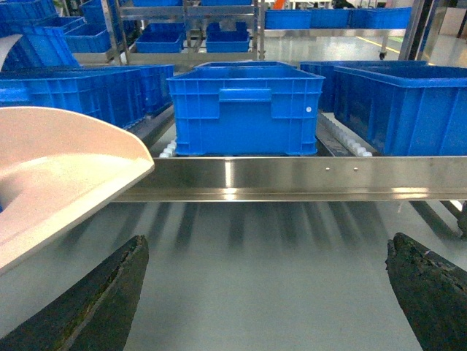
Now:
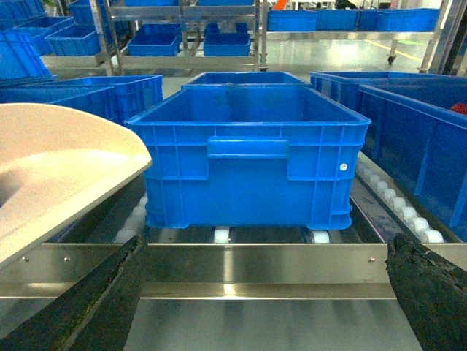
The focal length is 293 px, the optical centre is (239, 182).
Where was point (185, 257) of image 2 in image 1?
[204, 166]
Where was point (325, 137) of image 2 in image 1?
[295, 88]
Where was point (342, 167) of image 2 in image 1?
[308, 110]
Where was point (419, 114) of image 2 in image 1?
[368, 80]
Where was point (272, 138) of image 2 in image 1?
[261, 88]
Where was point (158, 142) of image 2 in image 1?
[187, 92]
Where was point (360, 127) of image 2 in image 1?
[318, 81]
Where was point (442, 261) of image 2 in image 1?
on the gripper
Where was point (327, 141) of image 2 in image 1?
[297, 91]
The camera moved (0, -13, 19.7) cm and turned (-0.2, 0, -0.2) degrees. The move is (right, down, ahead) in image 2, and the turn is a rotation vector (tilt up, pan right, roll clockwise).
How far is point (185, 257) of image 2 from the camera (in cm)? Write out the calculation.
Match in image 1: (204, 166)
Lens distortion: small
Without the rotation = (204, 166) rotated by (0.2, 0, 0.2) degrees = (204, 165)
Parallax in y = 165 − 257 = -92 px
Pixels from centre = 165 − 182 = -17 px
Depth = (focal length × move down − pixels from centre × move ahead) ÷ parallax = (293 × (-13) − (-17) × 19.7) ÷ (-92) = (-3809 − (-334.9)) ÷ (-92) = -3474.1 ÷ (-92) = 37.8 cm
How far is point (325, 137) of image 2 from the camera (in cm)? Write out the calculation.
Match in image 1: (295, 88)
Lens distortion: small
Without the rotation = (295, 88) rotated by (0.2, 0, 0.2) degrees = (295, 87)
Parallax in y = 87 − 137 = -50 px
Pixels from centre = 87 − 182 = -95 px
Depth = (focal length × move down − pixels from centre × move ahead) ÷ parallax = (293 × (-13) − (-95) × 19.7) ÷ (-50) = (-3809 − (-1871.5)) ÷ (-50) = -1937.5 ÷ (-50) = 38.8 cm
